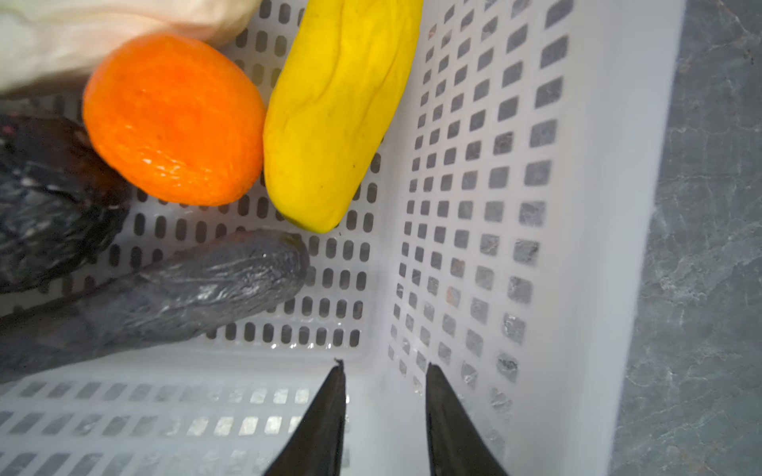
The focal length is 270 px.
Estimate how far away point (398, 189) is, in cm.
15.5
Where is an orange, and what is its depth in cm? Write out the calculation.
Position in the image: (173, 106)
Endpoints: (132, 182), (227, 58)
Apparent size = √((227 − 132)² + (182 − 58)²) = 156 px
Physical size ≈ 5.8 cm
Depth = focal length × physical size ÷ apparent size = 270 × 5.8 ÷ 156 = 10.0 cm
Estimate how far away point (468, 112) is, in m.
0.11
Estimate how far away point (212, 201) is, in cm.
11.3
